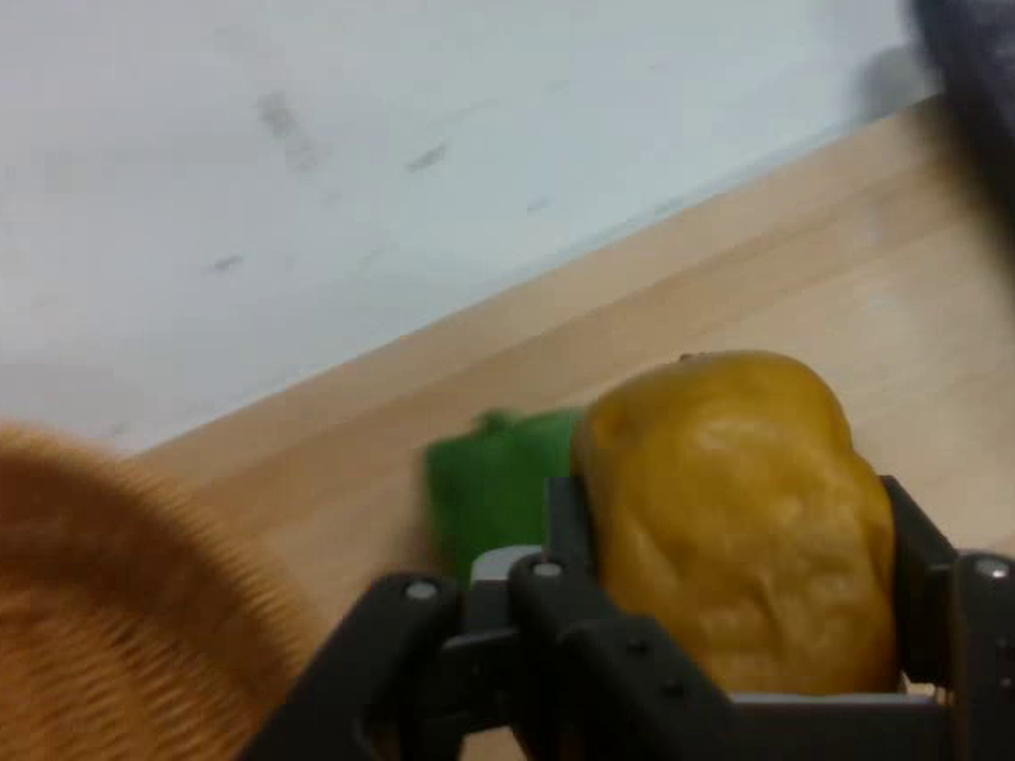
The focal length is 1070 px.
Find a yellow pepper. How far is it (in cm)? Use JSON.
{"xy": [744, 520], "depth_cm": 15.1}
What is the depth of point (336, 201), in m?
0.39
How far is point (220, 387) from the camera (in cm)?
37.4
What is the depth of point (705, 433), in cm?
15.9
